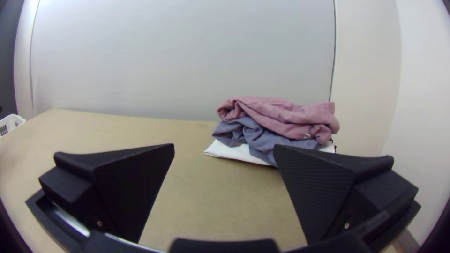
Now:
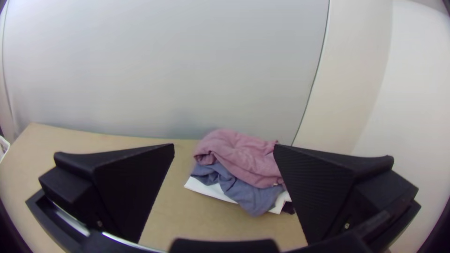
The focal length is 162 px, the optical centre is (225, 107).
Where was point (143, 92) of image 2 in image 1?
[170, 74]
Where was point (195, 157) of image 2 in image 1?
[219, 112]
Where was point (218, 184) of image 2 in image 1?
[244, 144]
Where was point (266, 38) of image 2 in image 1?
[282, 25]
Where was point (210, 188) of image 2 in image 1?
[235, 149]
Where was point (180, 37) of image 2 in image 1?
[205, 24]
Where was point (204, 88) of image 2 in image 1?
[228, 71]
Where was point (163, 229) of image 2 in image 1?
[171, 191]
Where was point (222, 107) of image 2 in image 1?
[247, 91]
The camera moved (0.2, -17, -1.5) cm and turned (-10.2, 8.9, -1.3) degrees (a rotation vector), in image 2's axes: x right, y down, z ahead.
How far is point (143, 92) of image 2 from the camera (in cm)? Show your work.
Match in image 1: (170, 74)
Lens distortion: too large to triangulate
Depth by eye ~ 51.5 cm
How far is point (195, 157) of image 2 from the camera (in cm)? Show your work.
Match in image 1: (219, 112)
Lens distortion: small
With the camera's turn undone = (219, 112) rotated by (10.2, -8.9, 1.3) degrees = (193, 82)
Disparity in y = 82 - 157 = -75 px
Pixels from centre = 82 - 107 = -25 px
Depth = (focal length * move down - pixels from centre * move ahead) / disparity = (162 * (-17) - (-25) * (-1.5)) / (-75) = (-2754 - 37.5) / (-75) = -2791.5 / (-75) = 37.2 cm
